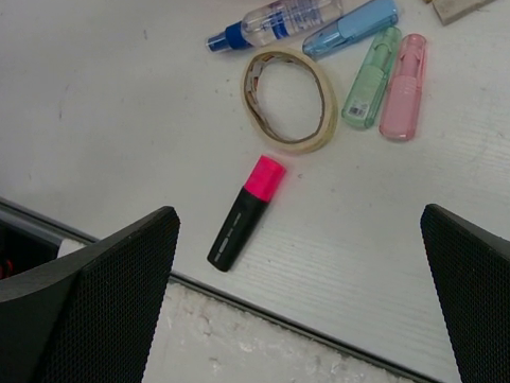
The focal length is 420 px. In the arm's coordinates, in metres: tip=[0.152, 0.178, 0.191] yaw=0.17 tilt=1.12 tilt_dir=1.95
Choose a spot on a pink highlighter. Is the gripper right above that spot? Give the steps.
Pink highlighter: pixel (247, 212)
Spot straight below the gripper: (400, 227)
Error right in the picture: about -0.124 m
Error up in the picture: about 0.013 m
Picture right, in the arm's axes = (cos(yaw), sin(yaw)) = (cos(0.17), sin(0.17)) = (0.986, 0.169)
Picture up, in the arm's axes = (-sin(yaw), cos(yaw)) = (-0.169, 0.986)
Move = error right * picture right + error up * picture up = -0.124 * (0.986, 0.169) + 0.013 * (-0.169, 0.986) = (-0.124, -0.008) m
Target = tip + move = (0.152, 0.178) + (-0.124, -0.008) = (0.028, 0.170) m
Length of the move = sqrt((-0.124)^2 + (-0.008)^2) = 0.124 m
Lined up (within 0.02 m)? 0.124 >= 0.02, so no
